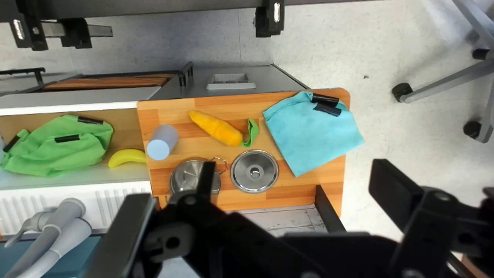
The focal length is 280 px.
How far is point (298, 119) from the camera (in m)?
0.528
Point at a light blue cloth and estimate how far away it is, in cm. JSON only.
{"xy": [314, 135], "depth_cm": 54.1}
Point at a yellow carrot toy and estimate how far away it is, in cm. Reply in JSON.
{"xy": [218, 128], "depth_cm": 50.6}
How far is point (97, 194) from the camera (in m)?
0.595
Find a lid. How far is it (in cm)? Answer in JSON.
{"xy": [254, 172], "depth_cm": 57.1}
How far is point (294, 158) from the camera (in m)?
0.554
